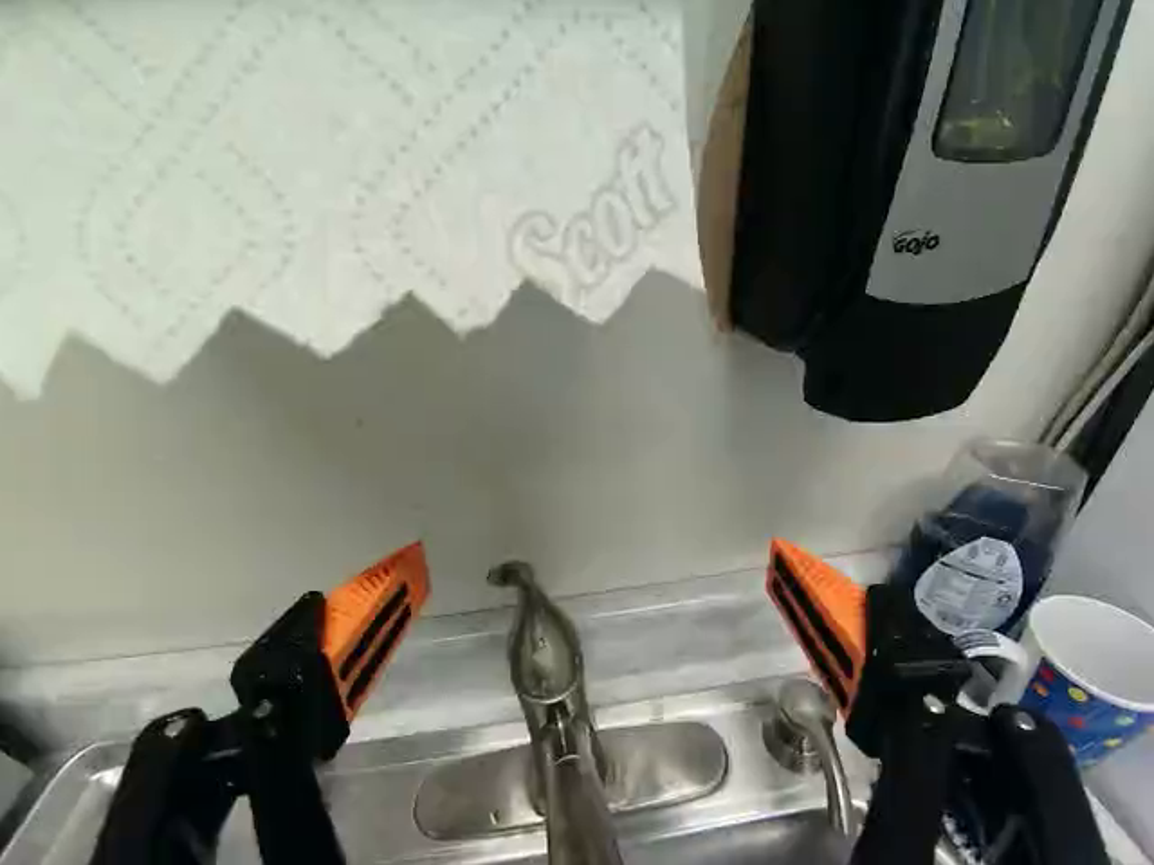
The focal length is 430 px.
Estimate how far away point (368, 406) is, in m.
0.29
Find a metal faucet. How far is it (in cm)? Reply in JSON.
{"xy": [547, 667], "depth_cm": 26.8}
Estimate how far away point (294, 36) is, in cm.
5.7
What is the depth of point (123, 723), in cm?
38.1
